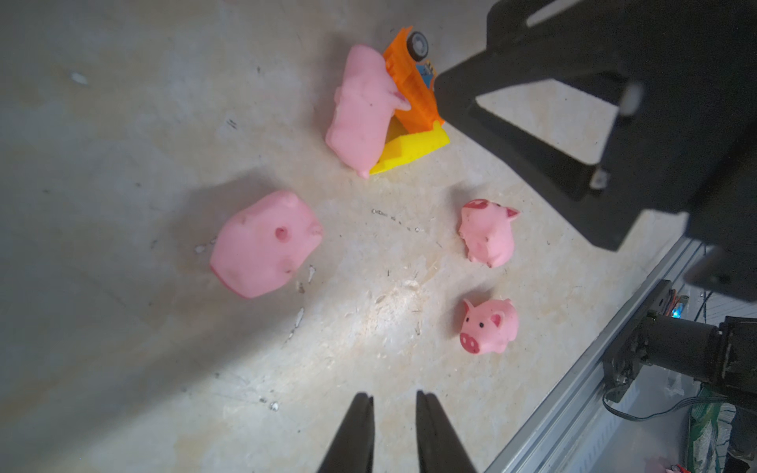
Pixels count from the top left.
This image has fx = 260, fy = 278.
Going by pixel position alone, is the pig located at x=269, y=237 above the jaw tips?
Yes.

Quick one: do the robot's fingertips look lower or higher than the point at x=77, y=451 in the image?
In the image, the robot's fingertips appear higher than the point at x=77, y=451.

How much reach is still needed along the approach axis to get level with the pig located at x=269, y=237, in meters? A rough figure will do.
0.03m forward.

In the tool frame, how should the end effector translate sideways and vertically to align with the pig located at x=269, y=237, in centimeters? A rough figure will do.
It's 4cm left and 5cm up in the gripper's frame.

